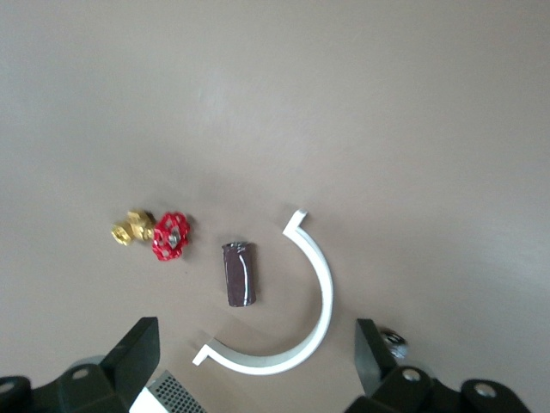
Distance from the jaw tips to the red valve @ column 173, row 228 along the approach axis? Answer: 171 mm.
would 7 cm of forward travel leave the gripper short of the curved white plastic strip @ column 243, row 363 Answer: Yes.
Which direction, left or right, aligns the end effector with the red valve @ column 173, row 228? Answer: Left.
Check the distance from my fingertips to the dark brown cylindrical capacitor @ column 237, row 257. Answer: 171 mm.
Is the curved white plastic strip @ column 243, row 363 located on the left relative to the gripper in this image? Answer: Yes.
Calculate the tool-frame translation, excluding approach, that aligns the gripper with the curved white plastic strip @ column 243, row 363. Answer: 25 mm left; 112 mm down.
